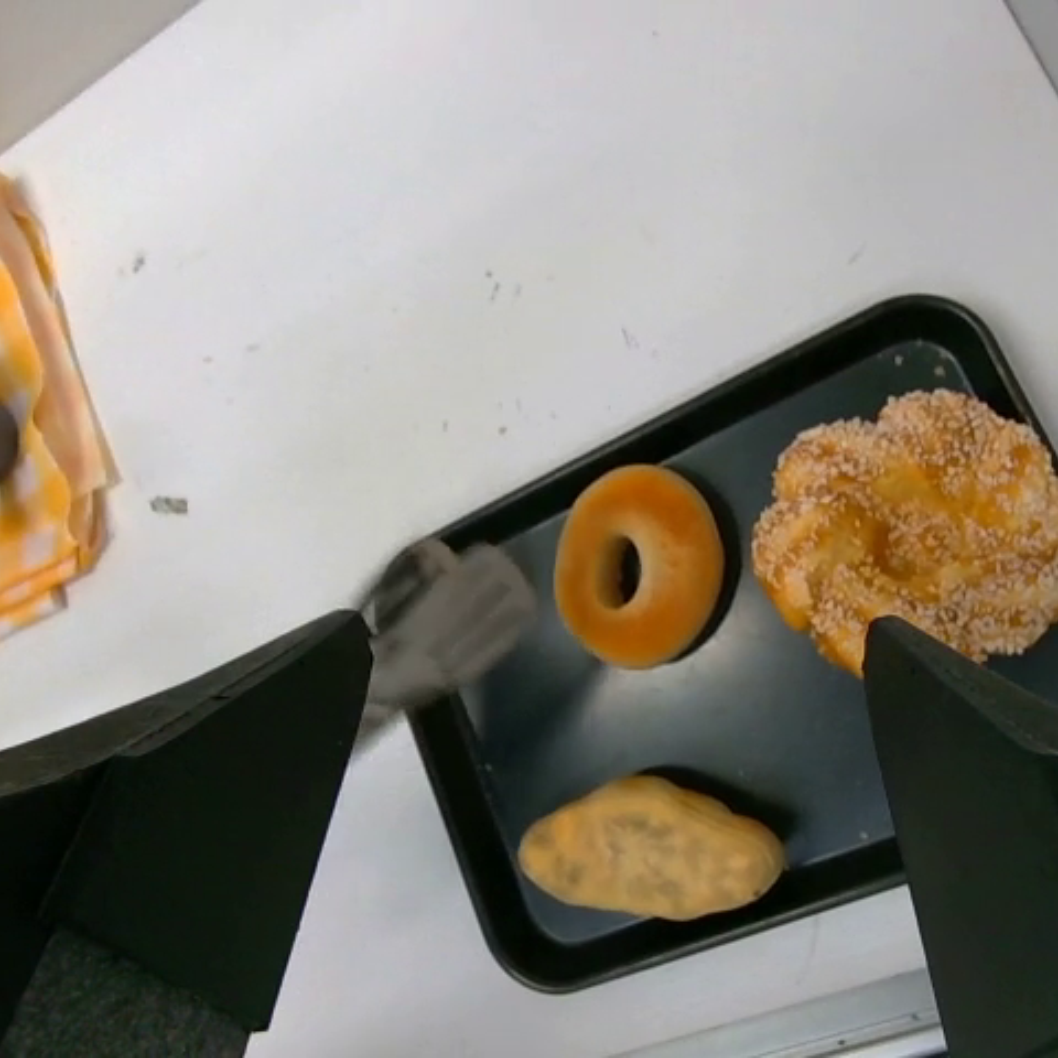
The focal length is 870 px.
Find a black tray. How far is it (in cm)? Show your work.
Location: (750, 717)
Endpoints: (637, 431), (868, 893)
Apparent size = √((868 − 637)² + (893 − 431)²) = 517 px
Real size ≈ 23.7 cm
Depth = focal length × real size ÷ apparent size = 870 × 23.7 ÷ 517 = 39.9 cm
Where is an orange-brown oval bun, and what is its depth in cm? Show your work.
Location: (649, 508)
Endpoints: (638, 466), (638, 666)
Apparent size = 666 − 466 = 200 px
Real size ≈ 9.5 cm
Depth = focal length × real size ÷ apparent size = 870 × 9.5 ÷ 200 = 41.3 cm
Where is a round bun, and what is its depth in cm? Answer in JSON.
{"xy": [931, 516], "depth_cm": 34.8}
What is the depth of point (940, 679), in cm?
11.0
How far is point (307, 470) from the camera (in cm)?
51.5
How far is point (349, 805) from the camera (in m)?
0.492
